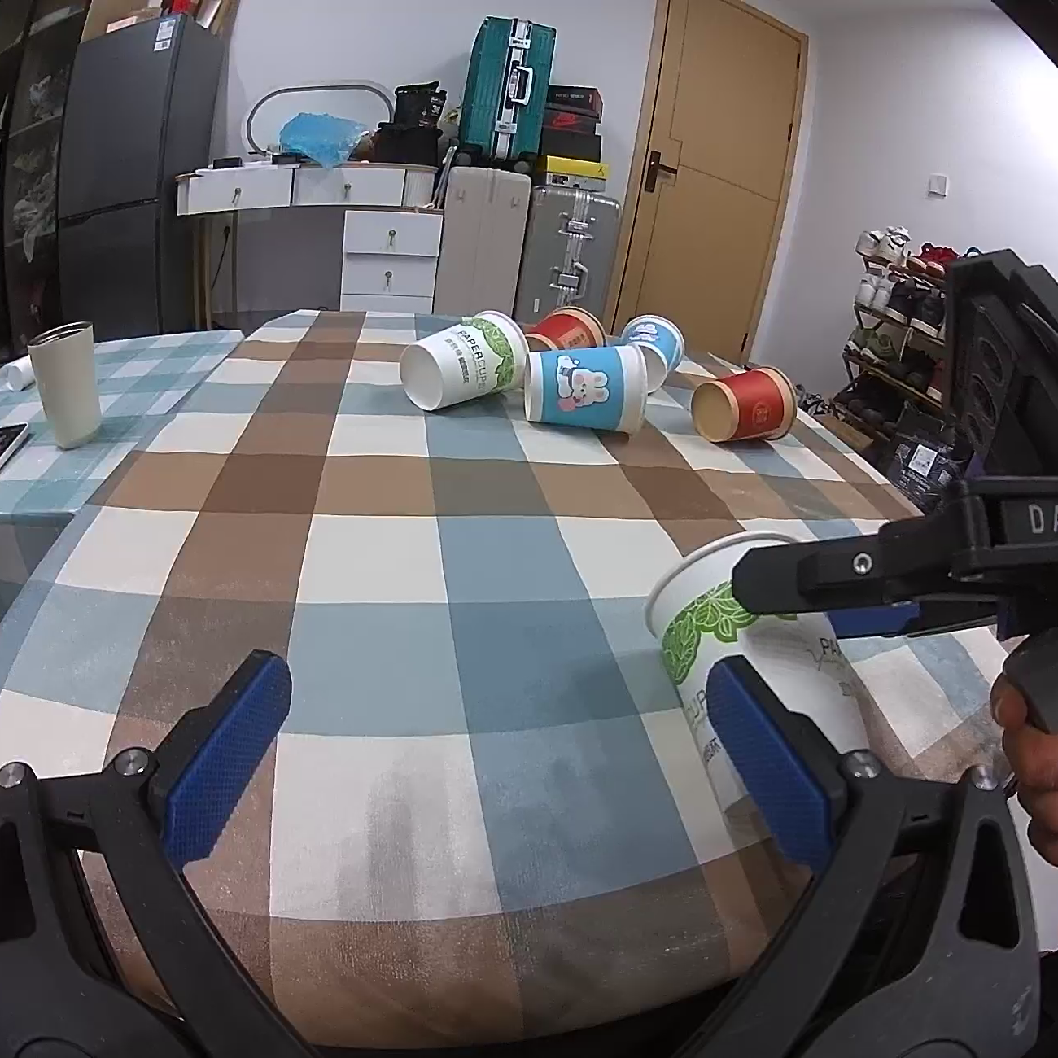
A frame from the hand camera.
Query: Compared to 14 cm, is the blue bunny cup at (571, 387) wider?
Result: no
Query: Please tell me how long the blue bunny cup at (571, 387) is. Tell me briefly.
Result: close to 9.0 cm
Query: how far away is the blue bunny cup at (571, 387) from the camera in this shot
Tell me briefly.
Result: Maybe 35.3 cm.
